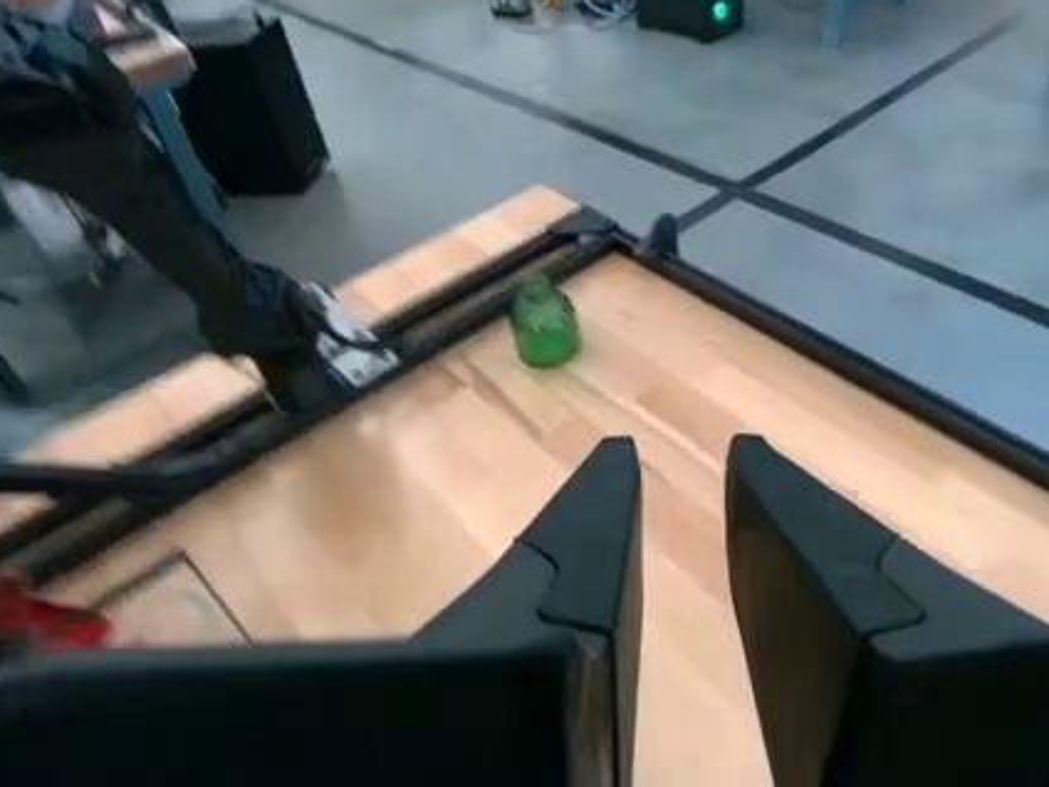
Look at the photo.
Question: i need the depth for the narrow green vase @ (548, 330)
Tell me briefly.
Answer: The distance between the lens and the narrow green vase @ (548, 330) is 75.8 cm.

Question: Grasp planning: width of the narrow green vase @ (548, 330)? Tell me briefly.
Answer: A gripper closing on the narrow green vase @ (548, 330) needs an opening of about 6.1 cm.

